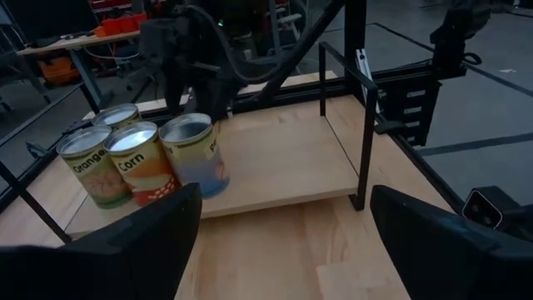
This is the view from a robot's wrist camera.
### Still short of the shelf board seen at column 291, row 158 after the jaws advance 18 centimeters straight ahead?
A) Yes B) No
A

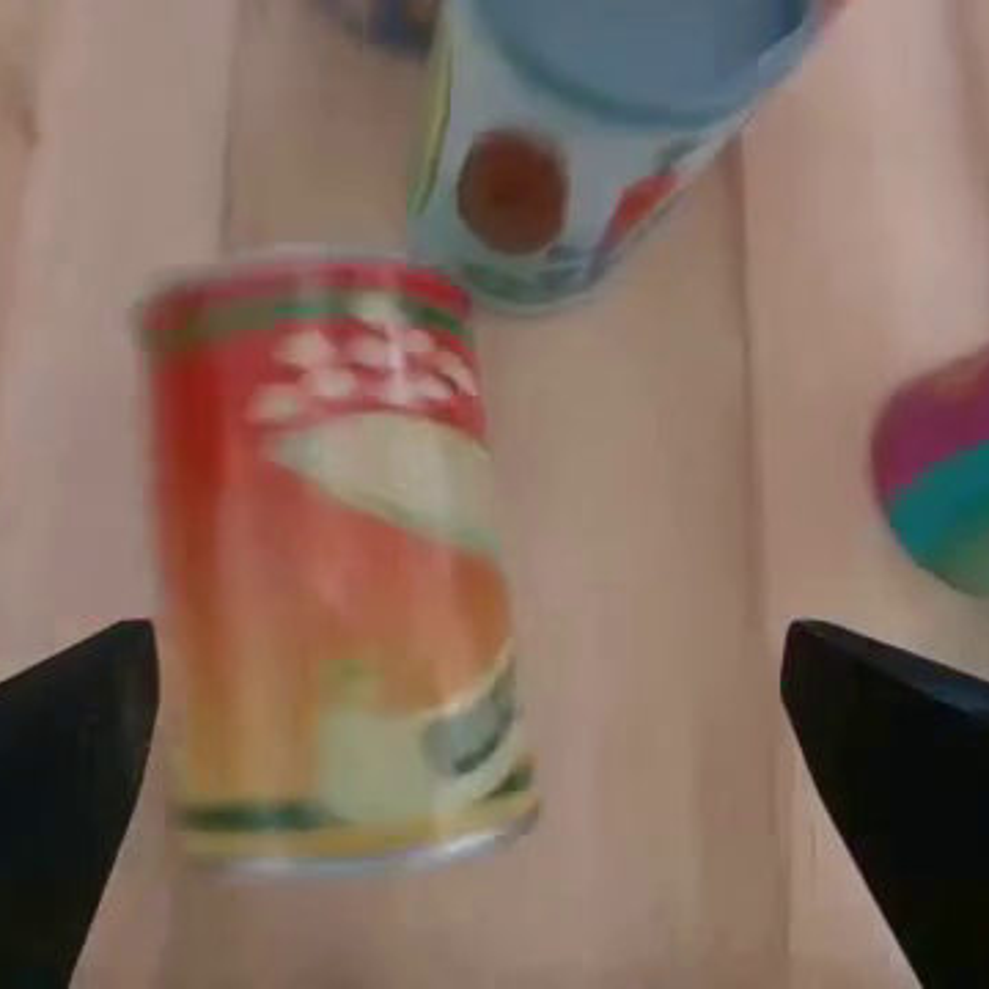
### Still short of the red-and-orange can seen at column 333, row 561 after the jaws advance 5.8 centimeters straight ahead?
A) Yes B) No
B

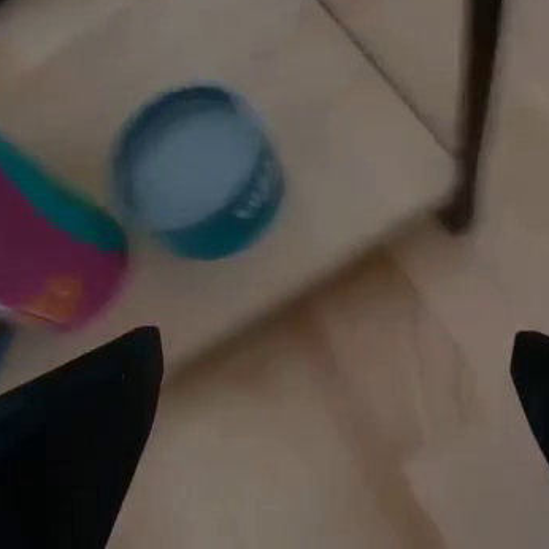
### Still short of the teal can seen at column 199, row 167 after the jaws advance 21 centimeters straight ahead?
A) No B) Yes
A

